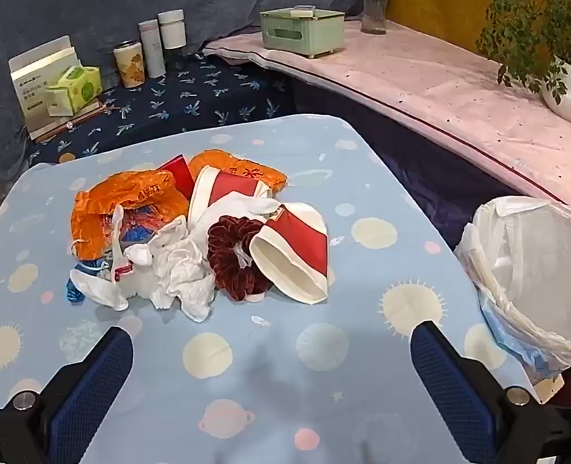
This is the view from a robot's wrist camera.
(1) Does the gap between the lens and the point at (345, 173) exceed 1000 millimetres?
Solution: no
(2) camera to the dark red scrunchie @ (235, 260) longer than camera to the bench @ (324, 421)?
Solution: yes
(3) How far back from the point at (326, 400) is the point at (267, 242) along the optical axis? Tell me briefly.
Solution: Depth difference is 39 millimetres.
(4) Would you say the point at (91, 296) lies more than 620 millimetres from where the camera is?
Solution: no
